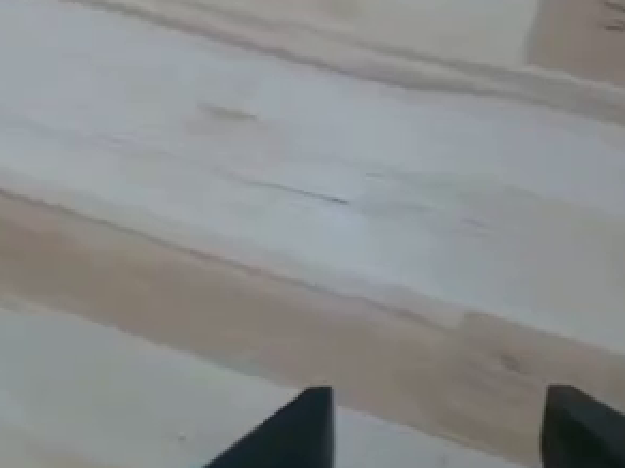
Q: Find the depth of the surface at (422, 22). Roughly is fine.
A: ~26 centimeters
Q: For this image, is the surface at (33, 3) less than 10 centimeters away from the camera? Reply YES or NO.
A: NO
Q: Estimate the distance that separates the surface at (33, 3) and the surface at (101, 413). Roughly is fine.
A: ~16 centimeters
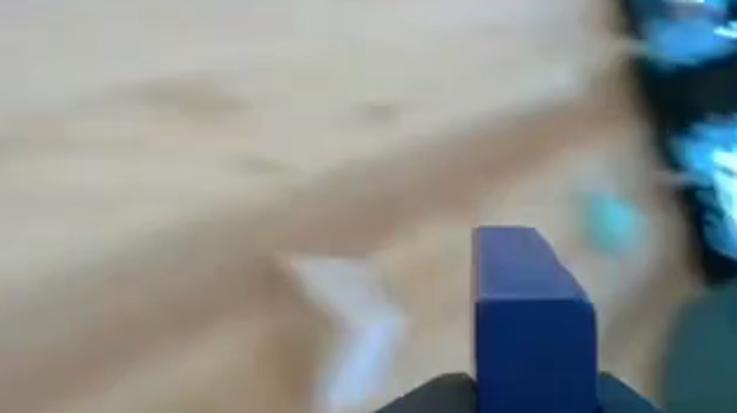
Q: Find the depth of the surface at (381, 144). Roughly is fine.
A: ~35 centimeters
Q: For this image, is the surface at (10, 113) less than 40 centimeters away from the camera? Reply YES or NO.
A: YES
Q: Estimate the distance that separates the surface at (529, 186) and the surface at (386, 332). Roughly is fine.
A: ~18 centimeters
